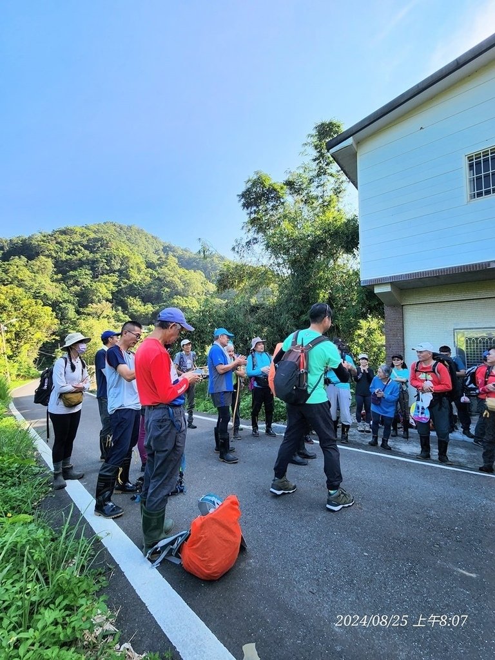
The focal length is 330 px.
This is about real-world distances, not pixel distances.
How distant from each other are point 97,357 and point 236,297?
1320 cm

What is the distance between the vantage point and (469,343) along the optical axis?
8.64 meters

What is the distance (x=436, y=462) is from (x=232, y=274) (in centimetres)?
1556

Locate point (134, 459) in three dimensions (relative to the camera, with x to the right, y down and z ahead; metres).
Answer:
(-1.91, 2.19, 5.65)

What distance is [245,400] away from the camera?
37.7 ft

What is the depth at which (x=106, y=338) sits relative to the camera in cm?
514

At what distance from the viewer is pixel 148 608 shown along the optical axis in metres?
2.21

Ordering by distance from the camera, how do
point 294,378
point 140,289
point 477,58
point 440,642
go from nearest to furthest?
1. point 440,642
2. point 294,378
3. point 477,58
4. point 140,289

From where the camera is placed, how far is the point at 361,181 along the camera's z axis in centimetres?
1022

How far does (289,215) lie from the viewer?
59.0 feet

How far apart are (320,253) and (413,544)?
13928 millimetres

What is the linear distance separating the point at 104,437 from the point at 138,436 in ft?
4.06

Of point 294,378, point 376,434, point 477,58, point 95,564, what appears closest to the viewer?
point 95,564

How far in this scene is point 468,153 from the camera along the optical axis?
324 inches

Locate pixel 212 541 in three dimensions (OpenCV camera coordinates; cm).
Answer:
(-25, 153, 241)

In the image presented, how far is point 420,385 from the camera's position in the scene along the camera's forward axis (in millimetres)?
5273

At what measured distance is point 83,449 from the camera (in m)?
6.59

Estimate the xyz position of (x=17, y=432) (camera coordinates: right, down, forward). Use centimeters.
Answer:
(-418, 186, 606)

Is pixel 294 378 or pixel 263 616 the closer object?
pixel 263 616

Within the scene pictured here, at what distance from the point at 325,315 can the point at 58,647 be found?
129 inches

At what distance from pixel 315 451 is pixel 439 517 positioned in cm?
242

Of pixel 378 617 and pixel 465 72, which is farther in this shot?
pixel 465 72

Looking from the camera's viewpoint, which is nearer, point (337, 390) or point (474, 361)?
point (337, 390)
